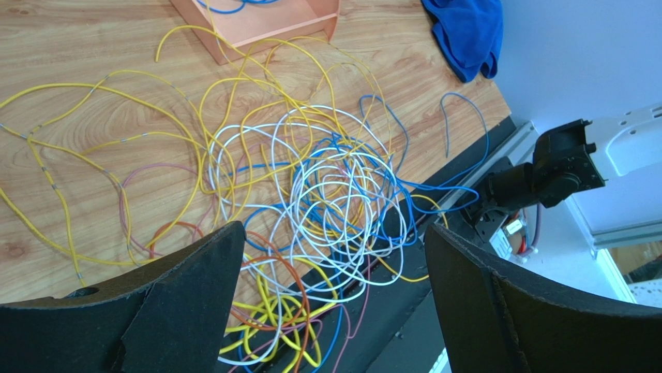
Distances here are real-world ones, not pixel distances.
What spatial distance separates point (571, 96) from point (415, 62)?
36.8 centimetres

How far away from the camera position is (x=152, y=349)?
7.4 centimetres

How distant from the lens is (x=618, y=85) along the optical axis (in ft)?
1.987

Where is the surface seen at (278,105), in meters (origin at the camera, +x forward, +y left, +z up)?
(0.337, 0.057, 0.085)

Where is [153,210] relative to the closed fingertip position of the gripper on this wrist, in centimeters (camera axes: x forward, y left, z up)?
(9.2, 13.1, 0.4)

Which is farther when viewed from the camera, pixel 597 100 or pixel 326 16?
pixel 597 100

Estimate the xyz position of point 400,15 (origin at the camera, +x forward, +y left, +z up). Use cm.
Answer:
(54.4, -10.6, 28.4)

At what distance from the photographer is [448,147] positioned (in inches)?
19.54

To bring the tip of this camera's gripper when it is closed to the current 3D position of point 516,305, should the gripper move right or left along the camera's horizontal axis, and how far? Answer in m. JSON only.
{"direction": "right", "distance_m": 0.041}

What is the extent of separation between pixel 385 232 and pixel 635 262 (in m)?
3.331

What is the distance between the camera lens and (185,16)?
0.301m

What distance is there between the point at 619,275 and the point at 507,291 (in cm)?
90.6

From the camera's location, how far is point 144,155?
24.9cm

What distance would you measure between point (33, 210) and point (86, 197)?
27 mm

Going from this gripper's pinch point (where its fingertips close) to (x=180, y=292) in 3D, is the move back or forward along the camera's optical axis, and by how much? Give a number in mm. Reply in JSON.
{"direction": "back", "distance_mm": 62}

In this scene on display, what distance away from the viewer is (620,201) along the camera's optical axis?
2.207 feet

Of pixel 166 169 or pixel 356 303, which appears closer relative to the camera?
pixel 166 169

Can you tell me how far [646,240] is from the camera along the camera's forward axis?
662 mm

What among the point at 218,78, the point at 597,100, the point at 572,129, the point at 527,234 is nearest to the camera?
the point at 218,78

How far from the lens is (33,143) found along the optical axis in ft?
0.698

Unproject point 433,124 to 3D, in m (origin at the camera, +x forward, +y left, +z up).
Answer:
(0.495, -0.144, 0.097)

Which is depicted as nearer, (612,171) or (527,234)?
(612,171)

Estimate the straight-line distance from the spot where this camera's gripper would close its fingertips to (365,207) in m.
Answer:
0.188

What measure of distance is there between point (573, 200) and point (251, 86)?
0.726 meters

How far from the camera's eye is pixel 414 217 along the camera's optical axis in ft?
1.339

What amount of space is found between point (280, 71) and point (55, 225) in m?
0.239

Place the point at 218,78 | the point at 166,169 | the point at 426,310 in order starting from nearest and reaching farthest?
the point at 166,169
the point at 218,78
the point at 426,310
